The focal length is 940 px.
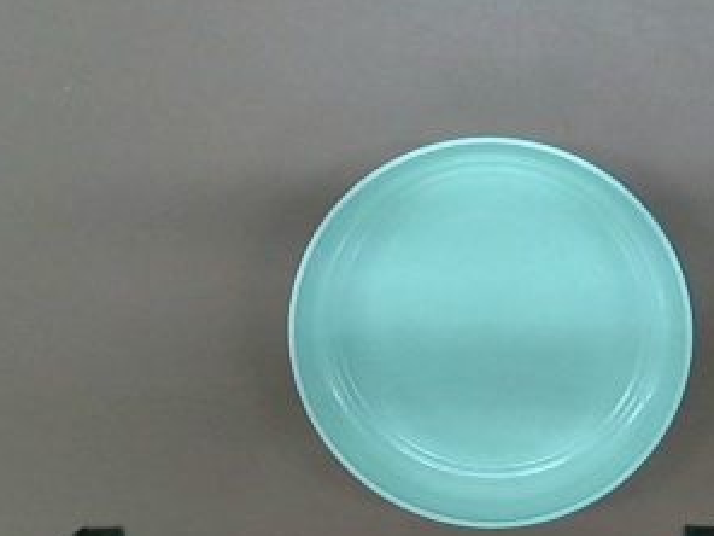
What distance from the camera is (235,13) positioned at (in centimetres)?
47.4

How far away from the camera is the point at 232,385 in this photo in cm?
51.6

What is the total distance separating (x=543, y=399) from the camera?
0.484 m

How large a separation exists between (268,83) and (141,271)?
0.400 ft

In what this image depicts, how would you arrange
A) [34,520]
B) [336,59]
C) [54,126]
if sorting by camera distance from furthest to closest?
1. [34,520]
2. [54,126]
3. [336,59]

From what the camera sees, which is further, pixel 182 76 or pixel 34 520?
pixel 34 520

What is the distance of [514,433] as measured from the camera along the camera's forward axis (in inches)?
19.25

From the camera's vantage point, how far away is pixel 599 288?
0.467 meters

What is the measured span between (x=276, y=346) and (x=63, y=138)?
0.155 m

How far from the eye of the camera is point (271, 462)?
522 mm

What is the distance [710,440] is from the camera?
1.571ft

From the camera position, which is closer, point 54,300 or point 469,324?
point 469,324

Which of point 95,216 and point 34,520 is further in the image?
point 34,520

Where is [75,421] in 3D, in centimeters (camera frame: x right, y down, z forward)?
(-15.1, 8.2, 53.6)

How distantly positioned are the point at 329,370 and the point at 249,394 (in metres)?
0.053

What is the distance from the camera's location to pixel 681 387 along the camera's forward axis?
45.0 cm

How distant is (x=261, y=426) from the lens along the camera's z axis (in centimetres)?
51.8

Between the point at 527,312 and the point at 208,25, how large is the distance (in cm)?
21.8

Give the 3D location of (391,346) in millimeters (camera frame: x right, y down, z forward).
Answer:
(19, 40, 491)

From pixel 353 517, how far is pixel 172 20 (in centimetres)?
27.9

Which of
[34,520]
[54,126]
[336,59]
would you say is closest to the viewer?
[336,59]

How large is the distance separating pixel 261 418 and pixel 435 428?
94 mm

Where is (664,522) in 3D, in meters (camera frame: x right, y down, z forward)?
(0.164, 0.135, 0.492)
